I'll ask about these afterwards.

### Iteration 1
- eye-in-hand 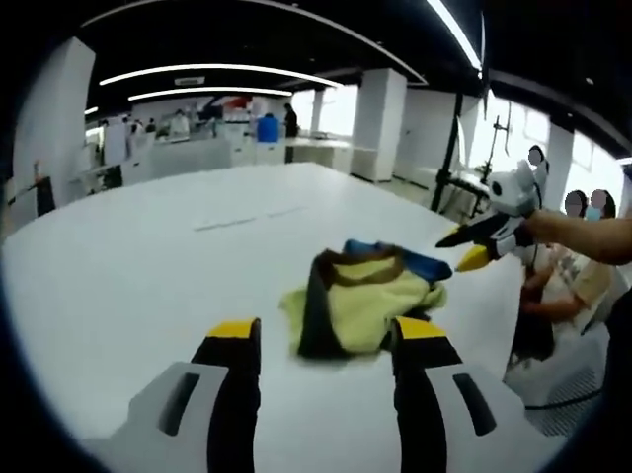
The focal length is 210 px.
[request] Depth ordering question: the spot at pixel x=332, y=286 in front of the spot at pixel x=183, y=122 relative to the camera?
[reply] yes
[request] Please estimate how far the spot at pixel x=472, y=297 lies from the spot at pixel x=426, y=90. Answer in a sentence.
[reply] The direct distance between the spot at pixel x=472, y=297 and the spot at pixel x=426, y=90 works out to 4961 mm.
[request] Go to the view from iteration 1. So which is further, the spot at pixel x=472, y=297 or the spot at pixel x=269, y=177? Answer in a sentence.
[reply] Of the spot at pixel x=472, y=297 and the spot at pixel x=269, y=177, the more distant from the viewpoint is the spot at pixel x=269, y=177.

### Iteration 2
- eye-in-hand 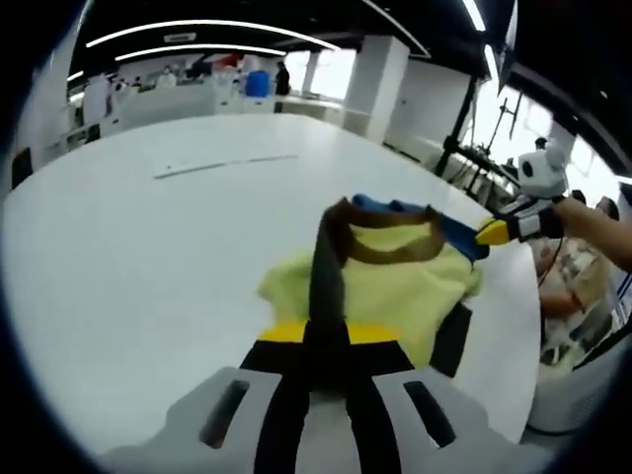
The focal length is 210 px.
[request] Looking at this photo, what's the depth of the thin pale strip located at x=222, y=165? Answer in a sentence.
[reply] Judging by eye, the thin pale strip located at x=222, y=165 is 322 mm from the camera.
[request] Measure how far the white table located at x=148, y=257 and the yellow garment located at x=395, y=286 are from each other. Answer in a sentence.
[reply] The 3D distance between the white table located at x=148, y=257 and the yellow garment located at x=395, y=286 comes to 226 mm.
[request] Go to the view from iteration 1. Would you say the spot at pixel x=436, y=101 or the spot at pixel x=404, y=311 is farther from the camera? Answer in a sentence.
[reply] When the spot at pixel x=436, y=101 and the spot at pixel x=404, y=311 are compared by camera distance, the farther is the spot at pixel x=436, y=101.
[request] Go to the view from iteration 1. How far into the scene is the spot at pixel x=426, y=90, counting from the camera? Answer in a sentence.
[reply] Seen from the camera, the spot at pixel x=426, y=90 lies at a depth of 3434 mm.
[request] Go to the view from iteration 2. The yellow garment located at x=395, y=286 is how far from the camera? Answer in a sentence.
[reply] The camera sees the yellow garment located at x=395, y=286 at a depth of 149 mm.
